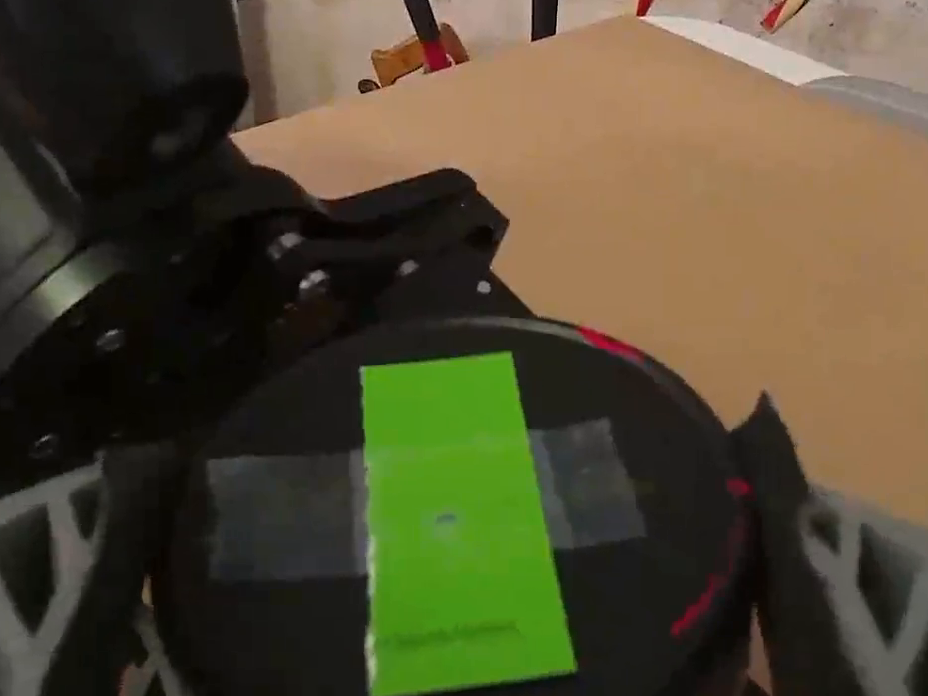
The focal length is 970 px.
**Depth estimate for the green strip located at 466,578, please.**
9.9 cm

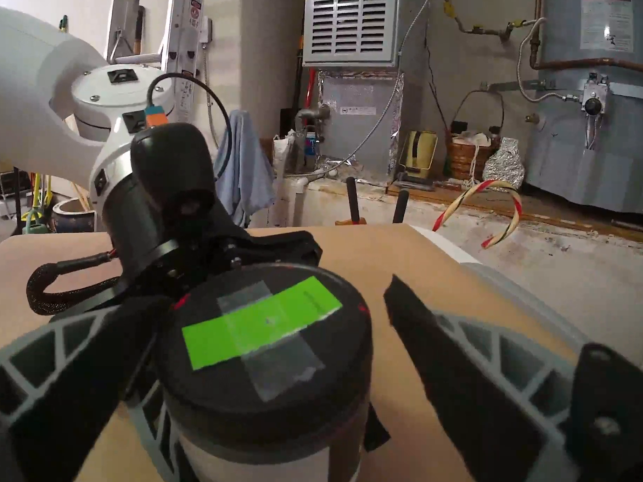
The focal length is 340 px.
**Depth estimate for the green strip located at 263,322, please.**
9.9 cm

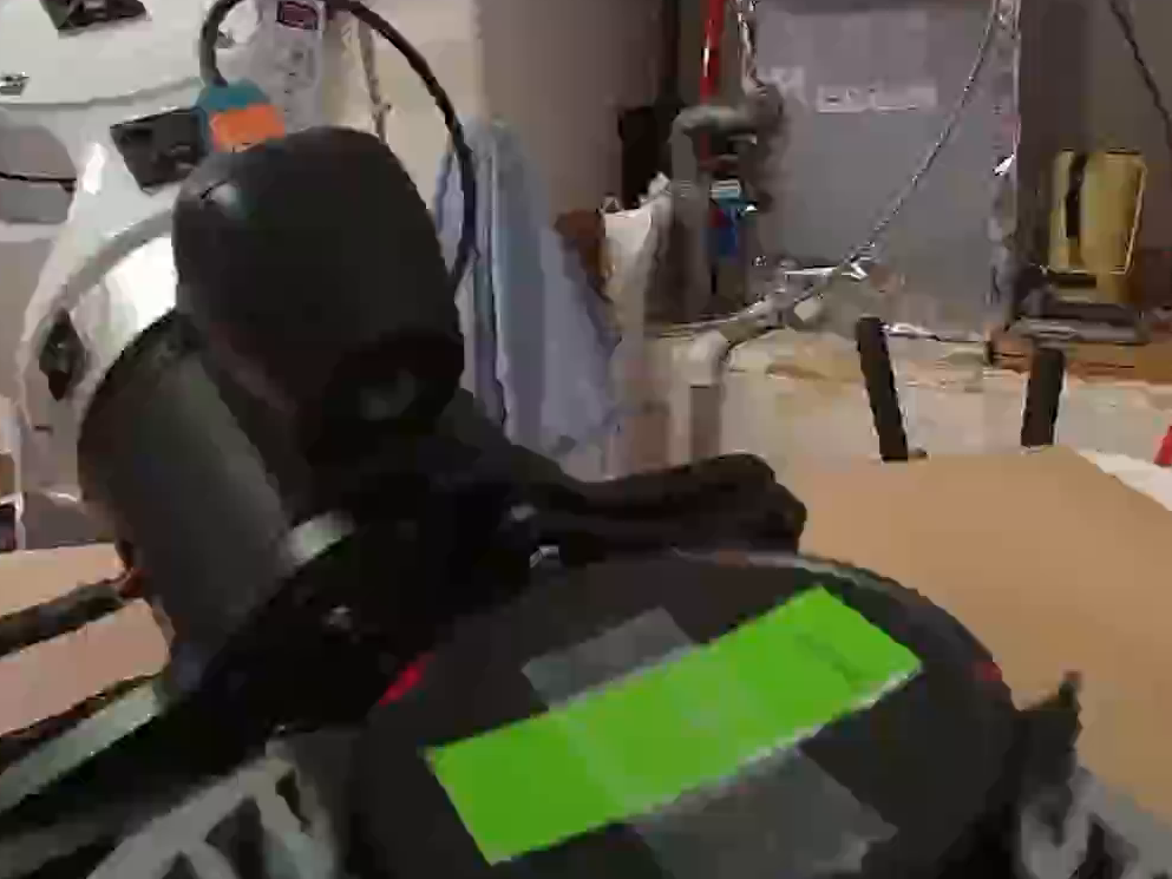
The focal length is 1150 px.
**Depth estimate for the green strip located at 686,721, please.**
11.0 cm

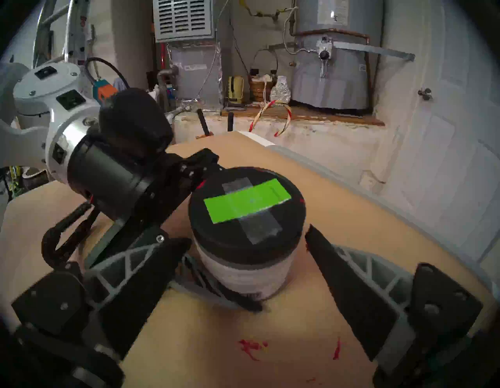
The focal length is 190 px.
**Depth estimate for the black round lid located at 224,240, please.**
9.8 cm

